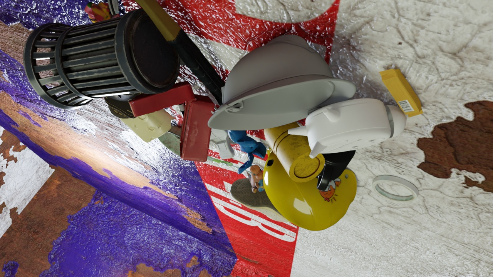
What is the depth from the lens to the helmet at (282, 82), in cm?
55.8
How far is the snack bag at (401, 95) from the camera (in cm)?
51.7
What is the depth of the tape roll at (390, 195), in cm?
76.0
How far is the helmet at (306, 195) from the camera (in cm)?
84.9
